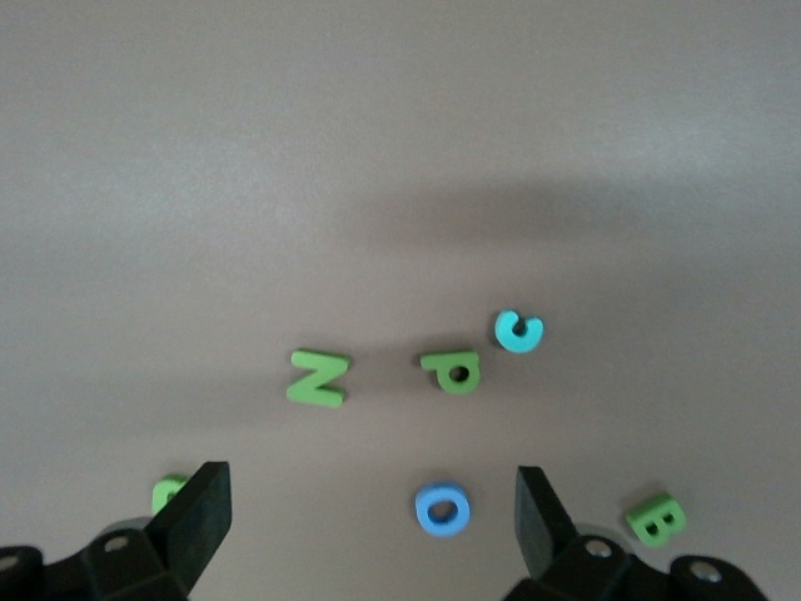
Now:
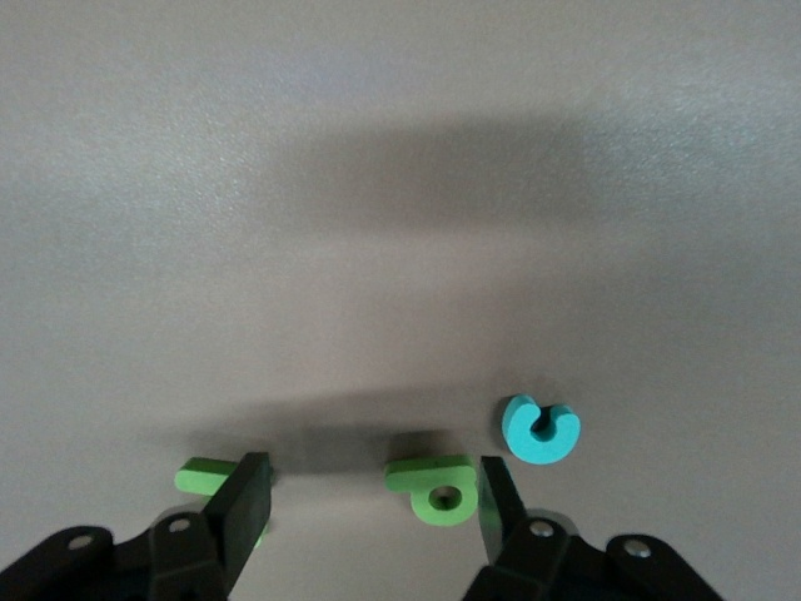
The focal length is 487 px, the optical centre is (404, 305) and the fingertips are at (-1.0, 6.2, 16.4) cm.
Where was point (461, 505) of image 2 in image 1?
[469, 379]
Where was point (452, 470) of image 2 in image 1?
[462, 354]
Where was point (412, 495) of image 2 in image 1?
[437, 371]
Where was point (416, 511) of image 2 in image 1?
[440, 383]
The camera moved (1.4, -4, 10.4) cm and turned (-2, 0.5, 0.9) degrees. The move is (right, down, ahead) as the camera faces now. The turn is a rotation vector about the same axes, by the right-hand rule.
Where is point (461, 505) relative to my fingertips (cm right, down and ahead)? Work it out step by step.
Same point in image 1: (469, 379)
Lens distortion: small
Corrected for the turn = (469, 379) rotated by (2, -0.5, -0.9) degrees = (465, 361)
Shift in y = 361 - 505 = -144 px
Pixels from centre = 361 - 305 = 56 px
Depth = (focal length · move down - pixels from centre · move ahead) / shift = (487 · (-4) - 56 · 10.4) / (-144) = (-1948 - 582.4) / (-144) = -2530.4 / (-144) = 17.6 cm
Right of the camera = (x - centre x) · depth / focal length = (461 - 404) · 17.6 / 487 = 2.1 cm
Down from the camera = (y - centre y) · depth / focal length = (505 - 305) · 17.6 / 487 = 7.2 cm
From the fingertips = (right, down, depth) - fingertips = (2.1, 7.2, 17.6) - (-1.0, 6.2, 16.4) = (3.1, 1.0, 1.2) cm
Would closing now pinch that exact spot? maybe
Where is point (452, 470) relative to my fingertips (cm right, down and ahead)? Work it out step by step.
Same point in image 1: (462, 354)
Lens distortion: small
Corrected for the turn = (462, 354) rotated by (2, -0.5, -0.9) degrees = (458, 336)
Shift in y = 336 - 470 = -134 px
Pixels from centre = 336 - 305 = 31 px
Depth = (focal length · move down - pixels from centre · move ahead) / shift = (487 · (-4) - 31 · 10.4) / (-134) = (-1948 - 322.4) / (-134) = -2270.4 / (-134) = 16.9 cm
Right of the camera = (x - centre x) · depth / focal length = (452 - 404) · 16.9 / 487 = 1.7 cm
Down from the camera = (y - centre y) · depth / focal length = (470 - 305) · 16.9 / 487 = 5.7 cm
From the fingertips = (right, down, depth) - fingertips = (1.7, 5.7, 16.9) - (-1.0, 6.2, 16.4) = (2.7, -0.5, 0.5) cm
Would closing now pinch that exact spot? maybe
